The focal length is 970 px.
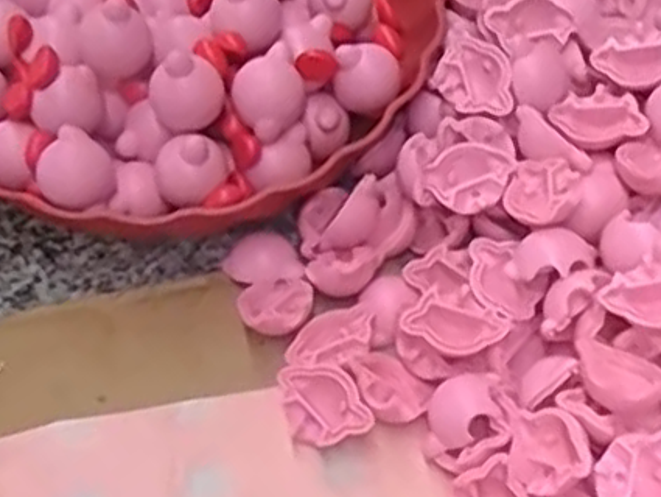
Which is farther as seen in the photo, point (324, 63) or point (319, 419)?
point (324, 63)

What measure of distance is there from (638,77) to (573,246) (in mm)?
80

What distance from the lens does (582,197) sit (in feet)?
1.183

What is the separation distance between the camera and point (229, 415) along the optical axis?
1.173 ft

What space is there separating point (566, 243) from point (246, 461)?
13.9 centimetres

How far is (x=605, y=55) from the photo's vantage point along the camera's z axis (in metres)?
0.388

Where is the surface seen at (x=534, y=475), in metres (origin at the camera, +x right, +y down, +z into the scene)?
(0.067, 0.075, 0.321)

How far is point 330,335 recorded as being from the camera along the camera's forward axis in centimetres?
36.8

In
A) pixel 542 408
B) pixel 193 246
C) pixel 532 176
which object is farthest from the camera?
pixel 193 246

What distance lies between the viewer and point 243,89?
14.74 inches

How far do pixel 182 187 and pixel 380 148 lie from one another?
0.294 feet

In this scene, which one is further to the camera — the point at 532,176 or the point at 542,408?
the point at 532,176

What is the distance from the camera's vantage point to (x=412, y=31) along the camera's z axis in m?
0.448

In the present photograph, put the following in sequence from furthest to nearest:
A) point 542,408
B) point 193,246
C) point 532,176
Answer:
point 193,246
point 532,176
point 542,408

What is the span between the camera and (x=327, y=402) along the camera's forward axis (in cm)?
35.1

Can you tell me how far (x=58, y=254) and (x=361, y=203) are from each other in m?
0.129

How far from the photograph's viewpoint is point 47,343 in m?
0.373

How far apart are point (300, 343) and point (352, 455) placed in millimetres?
47

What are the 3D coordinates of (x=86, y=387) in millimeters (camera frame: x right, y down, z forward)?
(-92, 52, 363)

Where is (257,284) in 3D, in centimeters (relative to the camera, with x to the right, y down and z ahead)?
(-2.9, 1.4, 38.3)

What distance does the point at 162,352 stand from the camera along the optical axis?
37.3 cm

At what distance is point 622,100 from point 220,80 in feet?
0.507
